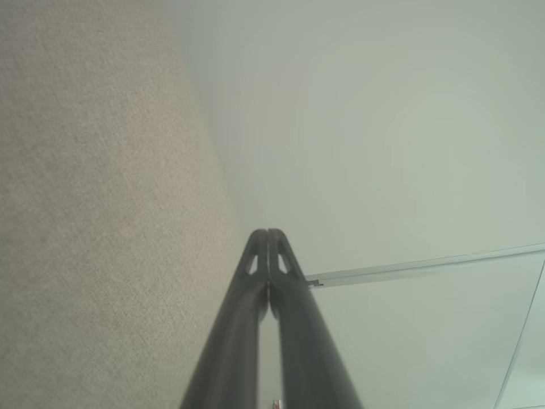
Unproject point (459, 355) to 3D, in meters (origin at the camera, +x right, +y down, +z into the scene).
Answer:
(0.759, 0.611, 1.074)

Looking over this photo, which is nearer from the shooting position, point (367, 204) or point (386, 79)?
point (386, 79)

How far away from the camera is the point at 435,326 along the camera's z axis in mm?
1079

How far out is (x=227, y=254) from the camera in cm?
41.1

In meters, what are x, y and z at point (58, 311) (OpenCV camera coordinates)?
(-0.122, 0.061, 0.151)

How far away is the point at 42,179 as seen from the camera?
15.5cm

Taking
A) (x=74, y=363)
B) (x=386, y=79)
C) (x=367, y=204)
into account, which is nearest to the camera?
(x=74, y=363)

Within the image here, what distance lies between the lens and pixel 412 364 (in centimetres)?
118.3

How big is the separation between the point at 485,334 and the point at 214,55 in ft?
4.360

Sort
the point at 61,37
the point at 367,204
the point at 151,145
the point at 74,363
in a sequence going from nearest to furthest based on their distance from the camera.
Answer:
1. the point at 74,363
2. the point at 61,37
3. the point at 151,145
4. the point at 367,204

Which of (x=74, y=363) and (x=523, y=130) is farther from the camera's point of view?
(x=523, y=130)

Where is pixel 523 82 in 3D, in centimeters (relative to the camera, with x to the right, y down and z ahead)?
(60.2, -29.5, 65.3)

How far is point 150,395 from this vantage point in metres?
0.206

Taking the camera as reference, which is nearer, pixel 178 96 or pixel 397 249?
pixel 178 96

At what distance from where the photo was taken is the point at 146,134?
0.860ft

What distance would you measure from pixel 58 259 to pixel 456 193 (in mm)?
945

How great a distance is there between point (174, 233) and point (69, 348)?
0.135 metres

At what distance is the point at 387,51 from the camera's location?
0.670 m

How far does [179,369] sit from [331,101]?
0.691 m

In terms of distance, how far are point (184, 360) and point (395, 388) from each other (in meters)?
1.408

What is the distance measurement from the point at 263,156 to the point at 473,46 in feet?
1.869

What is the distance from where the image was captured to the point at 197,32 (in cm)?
69.1

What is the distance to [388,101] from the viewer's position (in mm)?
722
